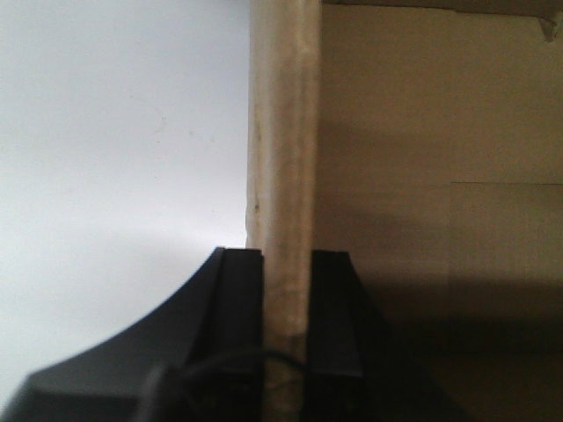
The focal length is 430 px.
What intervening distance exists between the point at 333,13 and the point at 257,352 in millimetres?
307

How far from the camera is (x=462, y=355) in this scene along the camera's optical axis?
316 millimetres

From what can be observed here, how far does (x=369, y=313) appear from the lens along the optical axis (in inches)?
3.56

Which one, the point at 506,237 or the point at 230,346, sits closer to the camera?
the point at 230,346

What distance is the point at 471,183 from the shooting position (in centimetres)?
32.7

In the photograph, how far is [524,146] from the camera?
0.331 m

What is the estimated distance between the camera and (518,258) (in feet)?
1.070

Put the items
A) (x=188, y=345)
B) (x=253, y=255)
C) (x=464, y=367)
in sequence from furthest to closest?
(x=464, y=367), (x=253, y=255), (x=188, y=345)

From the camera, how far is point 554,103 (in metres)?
0.335

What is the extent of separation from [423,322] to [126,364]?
0.971 feet

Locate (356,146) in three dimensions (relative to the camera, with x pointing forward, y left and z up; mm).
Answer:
(324, -64, 33)

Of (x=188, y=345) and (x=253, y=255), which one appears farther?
(x=253, y=255)

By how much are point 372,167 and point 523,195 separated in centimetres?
11.7

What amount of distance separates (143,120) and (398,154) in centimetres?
22.1

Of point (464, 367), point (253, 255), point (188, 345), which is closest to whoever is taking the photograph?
point (188, 345)

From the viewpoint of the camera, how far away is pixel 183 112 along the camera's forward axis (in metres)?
0.392

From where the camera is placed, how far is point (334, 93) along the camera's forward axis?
32.8 cm

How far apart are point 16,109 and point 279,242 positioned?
1.236ft

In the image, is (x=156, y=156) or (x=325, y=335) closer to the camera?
(x=325, y=335)

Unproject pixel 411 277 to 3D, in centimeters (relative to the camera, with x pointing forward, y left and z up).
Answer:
(32.1, -10.4, -6.4)

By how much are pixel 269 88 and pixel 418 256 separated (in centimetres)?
26.7

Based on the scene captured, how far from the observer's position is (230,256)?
0.352 ft

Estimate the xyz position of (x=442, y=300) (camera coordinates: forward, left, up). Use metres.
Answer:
(0.320, -0.126, -0.080)
